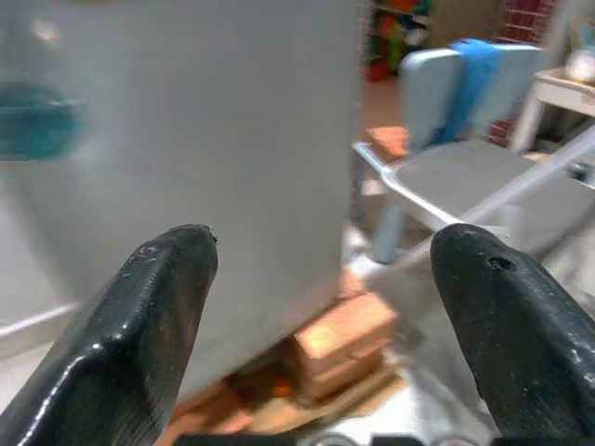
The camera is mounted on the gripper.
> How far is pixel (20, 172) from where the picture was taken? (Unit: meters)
0.350 m
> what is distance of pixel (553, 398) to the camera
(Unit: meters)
0.060 m
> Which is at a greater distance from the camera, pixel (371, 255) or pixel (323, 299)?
pixel (371, 255)
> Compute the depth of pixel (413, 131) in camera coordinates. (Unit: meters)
0.955 m
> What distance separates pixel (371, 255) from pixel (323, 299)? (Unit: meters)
0.479 m
